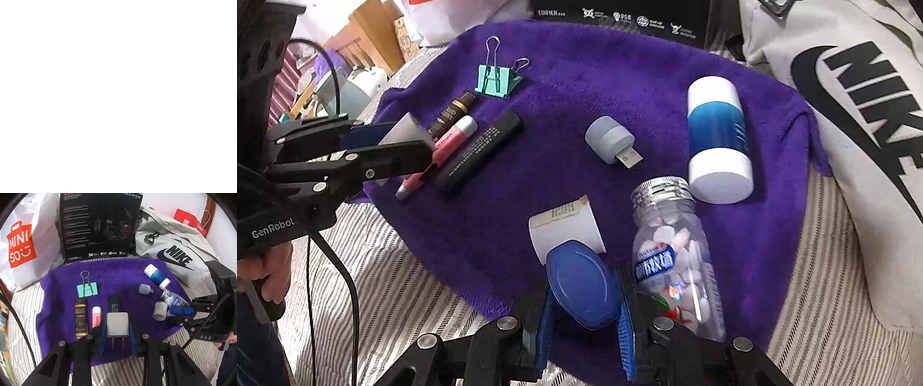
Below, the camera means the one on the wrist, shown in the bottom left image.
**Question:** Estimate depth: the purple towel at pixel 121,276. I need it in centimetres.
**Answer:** Approximately 23 centimetres

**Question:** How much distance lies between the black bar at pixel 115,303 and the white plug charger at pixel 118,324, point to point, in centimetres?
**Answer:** Approximately 8 centimetres

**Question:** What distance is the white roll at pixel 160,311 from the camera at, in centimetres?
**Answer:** Approximately 16 centimetres

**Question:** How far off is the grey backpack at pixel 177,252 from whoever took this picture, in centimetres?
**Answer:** Approximately 22 centimetres

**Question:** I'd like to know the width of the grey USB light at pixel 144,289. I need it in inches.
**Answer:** Approximately 1 inch

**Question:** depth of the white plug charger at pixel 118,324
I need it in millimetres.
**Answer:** Approximately 102 millimetres

